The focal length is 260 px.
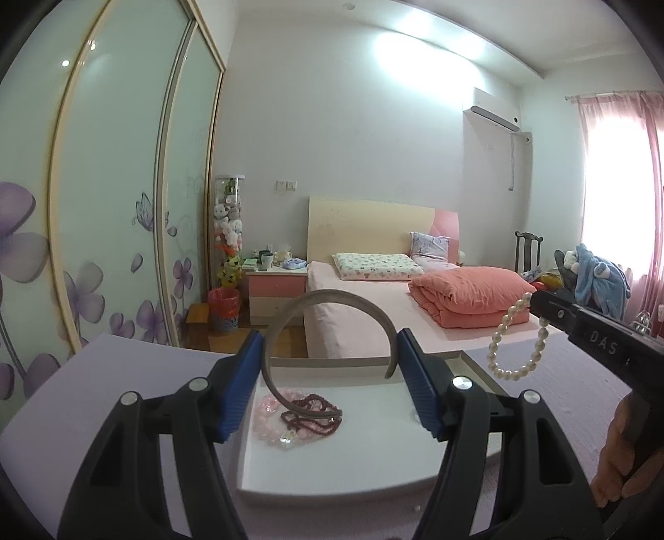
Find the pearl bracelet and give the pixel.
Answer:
[515,349]

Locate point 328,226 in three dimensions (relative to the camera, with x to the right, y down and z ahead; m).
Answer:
(-0.026, -0.375, 2.132)

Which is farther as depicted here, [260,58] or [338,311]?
[260,58]

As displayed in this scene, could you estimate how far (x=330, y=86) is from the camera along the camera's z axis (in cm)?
188.3

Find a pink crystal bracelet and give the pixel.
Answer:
(270, 424)

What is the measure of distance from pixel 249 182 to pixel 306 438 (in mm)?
2114

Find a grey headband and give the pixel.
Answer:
(328,299)

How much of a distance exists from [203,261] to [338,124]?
1.668m

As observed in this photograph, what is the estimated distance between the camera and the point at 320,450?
0.223 m

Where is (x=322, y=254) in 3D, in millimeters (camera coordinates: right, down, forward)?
(-76, -142, 2171)

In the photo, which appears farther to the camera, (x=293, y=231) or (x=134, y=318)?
(x=293, y=231)

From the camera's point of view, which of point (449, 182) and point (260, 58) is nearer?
point (260, 58)

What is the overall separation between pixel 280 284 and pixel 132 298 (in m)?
1.109

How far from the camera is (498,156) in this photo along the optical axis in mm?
2271

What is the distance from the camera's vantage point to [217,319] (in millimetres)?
1734

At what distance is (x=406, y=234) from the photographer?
88.38 inches

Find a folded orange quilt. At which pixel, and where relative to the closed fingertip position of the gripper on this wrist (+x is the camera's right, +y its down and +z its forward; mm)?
(469, 295), offset (681, 85, 992)

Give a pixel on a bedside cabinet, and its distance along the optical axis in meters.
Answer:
[276,295], 1.908 meters

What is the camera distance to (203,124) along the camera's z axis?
1588 mm

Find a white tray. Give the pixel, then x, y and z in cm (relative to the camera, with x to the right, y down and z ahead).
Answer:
(374, 470), at (4.3, 20.1, 19.8)

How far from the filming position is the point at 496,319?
45.37 inches

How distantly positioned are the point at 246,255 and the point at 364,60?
2208 millimetres

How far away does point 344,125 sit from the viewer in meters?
2.001
